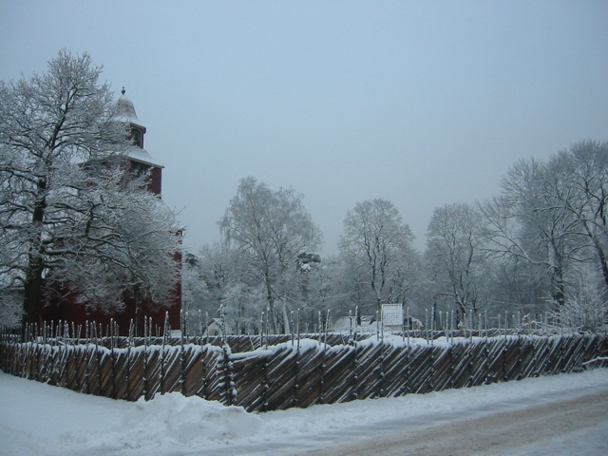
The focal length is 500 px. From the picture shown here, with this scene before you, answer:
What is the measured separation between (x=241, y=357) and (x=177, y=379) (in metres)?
1.52

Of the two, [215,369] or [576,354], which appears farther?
[576,354]

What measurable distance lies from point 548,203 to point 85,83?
88.9 feet

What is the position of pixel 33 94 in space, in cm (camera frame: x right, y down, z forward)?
(-1130, -558, 2109)

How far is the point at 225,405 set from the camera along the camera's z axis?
352 inches

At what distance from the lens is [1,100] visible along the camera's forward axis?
67.4ft

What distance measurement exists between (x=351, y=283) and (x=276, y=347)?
3576 cm

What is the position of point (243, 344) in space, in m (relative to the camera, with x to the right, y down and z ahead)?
(-2.13, 4.10, 17.80)

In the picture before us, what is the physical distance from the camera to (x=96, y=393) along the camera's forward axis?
12781 millimetres

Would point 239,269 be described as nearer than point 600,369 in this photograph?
No

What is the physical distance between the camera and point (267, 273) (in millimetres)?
39188

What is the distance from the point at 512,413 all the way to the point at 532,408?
90 cm

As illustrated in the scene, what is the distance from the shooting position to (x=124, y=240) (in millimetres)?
21875

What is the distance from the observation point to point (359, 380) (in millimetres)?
10953

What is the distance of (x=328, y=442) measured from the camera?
7.58m

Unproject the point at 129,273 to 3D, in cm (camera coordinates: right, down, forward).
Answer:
(-791, 205, 2291)

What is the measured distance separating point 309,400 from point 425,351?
361cm

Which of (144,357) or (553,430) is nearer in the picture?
(553,430)

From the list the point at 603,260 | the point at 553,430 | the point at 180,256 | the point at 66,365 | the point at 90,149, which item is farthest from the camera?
the point at 180,256

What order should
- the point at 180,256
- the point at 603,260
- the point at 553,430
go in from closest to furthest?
1. the point at 553,430
2. the point at 603,260
3. the point at 180,256

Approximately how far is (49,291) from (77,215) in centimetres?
790

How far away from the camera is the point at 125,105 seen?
39.1 metres

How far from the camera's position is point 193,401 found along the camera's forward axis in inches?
321
